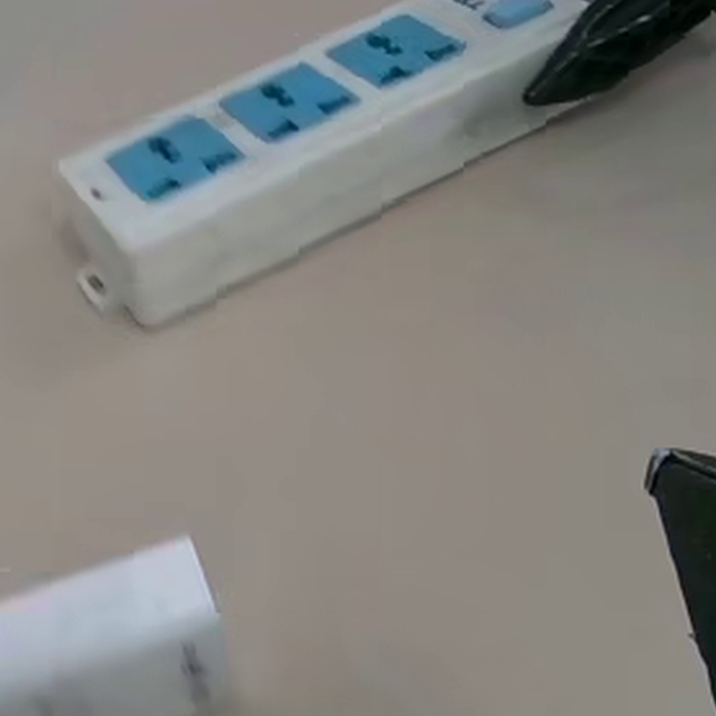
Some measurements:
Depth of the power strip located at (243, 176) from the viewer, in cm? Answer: Approximately 28.4 cm.
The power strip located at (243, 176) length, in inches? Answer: Approximately 6.5 in.
